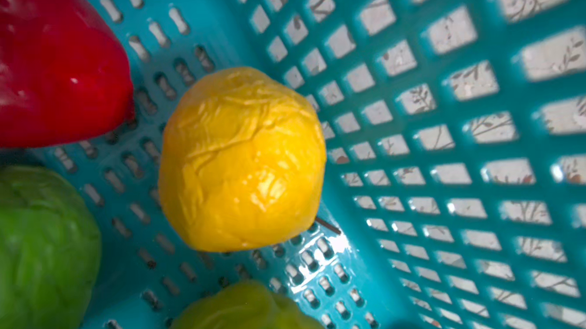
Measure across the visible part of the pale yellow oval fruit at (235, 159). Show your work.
Real size ~ 4.5 cm
Edges: (162, 152), (324, 169)
Size in the image = sqrt((324 - 162)**2 + (169 - 152)**2) = 163 px
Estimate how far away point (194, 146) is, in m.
0.074
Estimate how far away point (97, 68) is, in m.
0.088
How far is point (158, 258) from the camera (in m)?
0.123
